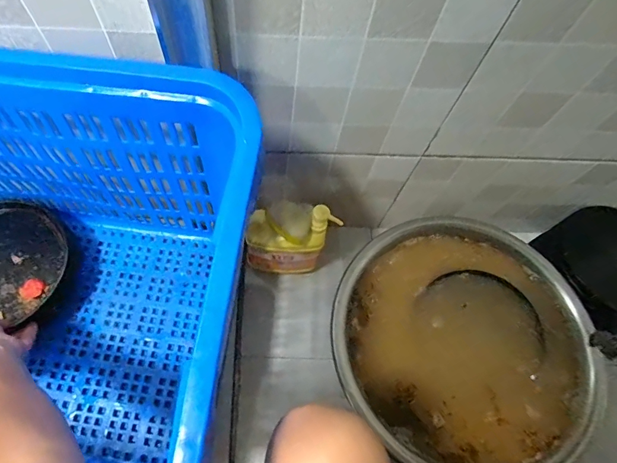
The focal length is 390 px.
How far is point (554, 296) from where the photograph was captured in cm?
78.1

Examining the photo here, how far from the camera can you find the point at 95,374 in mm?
576

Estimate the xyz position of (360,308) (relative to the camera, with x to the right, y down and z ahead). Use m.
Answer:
(0.094, 0.142, 0.735)

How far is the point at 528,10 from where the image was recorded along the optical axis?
447 millimetres

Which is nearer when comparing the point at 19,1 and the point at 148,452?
the point at 19,1

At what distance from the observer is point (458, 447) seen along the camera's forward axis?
0.661 m

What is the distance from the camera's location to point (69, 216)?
65.1 centimetres

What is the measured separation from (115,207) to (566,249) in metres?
0.972

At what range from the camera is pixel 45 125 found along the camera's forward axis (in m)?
0.446

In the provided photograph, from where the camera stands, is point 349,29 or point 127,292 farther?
point 127,292

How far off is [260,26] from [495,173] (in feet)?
1.909

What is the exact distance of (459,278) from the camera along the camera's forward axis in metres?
0.796

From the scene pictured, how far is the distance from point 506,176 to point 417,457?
551 millimetres

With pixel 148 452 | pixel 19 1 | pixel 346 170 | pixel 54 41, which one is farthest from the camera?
pixel 346 170

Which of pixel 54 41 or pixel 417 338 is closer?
pixel 54 41

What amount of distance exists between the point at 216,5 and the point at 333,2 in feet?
0.410

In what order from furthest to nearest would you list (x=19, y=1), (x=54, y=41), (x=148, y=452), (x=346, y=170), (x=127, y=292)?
(x=346, y=170), (x=127, y=292), (x=148, y=452), (x=54, y=41), (x=19, y=1)

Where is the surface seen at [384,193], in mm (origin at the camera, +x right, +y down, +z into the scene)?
(148, -75, 790)

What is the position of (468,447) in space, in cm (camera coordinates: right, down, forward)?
(25.9, 35.3, 66.3)

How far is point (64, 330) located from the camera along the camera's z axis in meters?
0.592

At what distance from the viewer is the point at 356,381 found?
0.660 m

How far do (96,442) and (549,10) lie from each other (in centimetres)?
79.2

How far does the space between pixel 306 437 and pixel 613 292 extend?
35.73 inches
